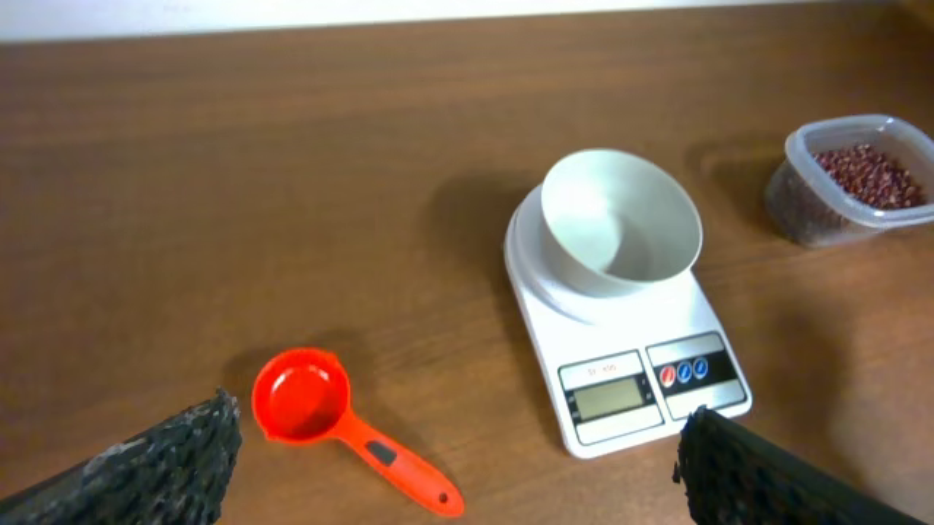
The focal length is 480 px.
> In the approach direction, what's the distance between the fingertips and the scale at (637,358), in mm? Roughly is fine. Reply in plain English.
Projected onto the approach axis, the distance from the fingertips to the scale comes to 214 mm.
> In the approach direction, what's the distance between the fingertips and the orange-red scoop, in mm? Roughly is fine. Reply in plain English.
Projected onto the approach axis, the distance from the fingertips to the orange-red scoop comes to 166 mm.
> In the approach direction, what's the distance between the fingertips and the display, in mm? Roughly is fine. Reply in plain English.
Projected onto the approach axis, the distance from the fingertips to the display comes to 190 mm.
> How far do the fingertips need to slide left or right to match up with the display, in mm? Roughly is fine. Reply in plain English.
Laterally, the display lies away from the gripper tips by 105 mm right.
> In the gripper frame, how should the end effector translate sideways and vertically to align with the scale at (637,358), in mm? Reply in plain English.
In the gripper's frame, pointing the fingers straight at the scale at (637,358) calls for a shift of 126 mm right and 146 mm down.
